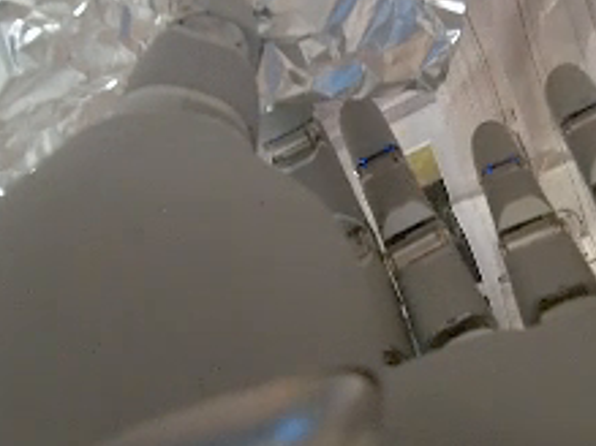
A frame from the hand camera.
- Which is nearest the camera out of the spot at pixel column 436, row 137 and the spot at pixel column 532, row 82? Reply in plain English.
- It looks like the spot at pixel column 532, row 82 is nearer.
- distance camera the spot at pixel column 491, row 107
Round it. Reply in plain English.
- It's about 18in away.
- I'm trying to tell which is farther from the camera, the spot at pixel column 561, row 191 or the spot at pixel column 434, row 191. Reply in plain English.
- That's the spot at pixel column 434, row 191.
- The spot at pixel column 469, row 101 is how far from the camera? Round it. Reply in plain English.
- That's 19in.
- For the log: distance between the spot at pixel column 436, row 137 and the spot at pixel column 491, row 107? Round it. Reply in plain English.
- My estimate is 2in.
